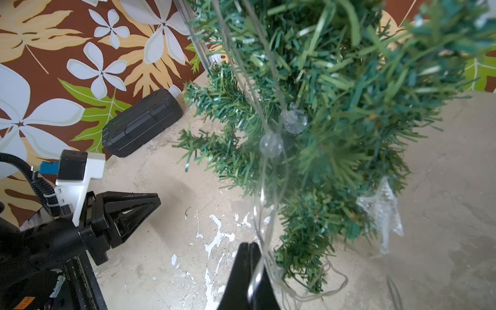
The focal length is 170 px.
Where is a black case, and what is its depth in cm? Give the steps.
Position in the image: (143, 121)
Endpoints: (129, 108), (151, 139)
Apparent span = √((151 - 129)² + (139 - 108)²) = 38 px
Actual span ≈ 12.9 cm
Distance from the camera = focal length × actual span / apparent span = 170 × 12.9 / 38 = 57.7 cm
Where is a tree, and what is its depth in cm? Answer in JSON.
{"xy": [371, 83], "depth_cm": 7.4}
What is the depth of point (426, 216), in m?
0.257
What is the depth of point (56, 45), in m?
0.457
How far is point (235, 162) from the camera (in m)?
0.137
